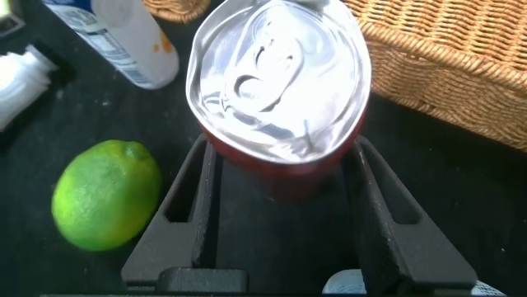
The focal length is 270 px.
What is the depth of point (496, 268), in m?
0.168
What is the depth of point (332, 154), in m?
0.093
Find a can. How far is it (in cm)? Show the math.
Pixel: (278, 74)
Opposite edges: (188, 100), (367, 100)
Apparent size = 367 - 188 = 179 px
True size: about 6.3 cm
Depth = focal length * true size / apparent size = 270 * 6.3 / 179 = 9.5 cm
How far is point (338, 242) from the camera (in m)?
0.188
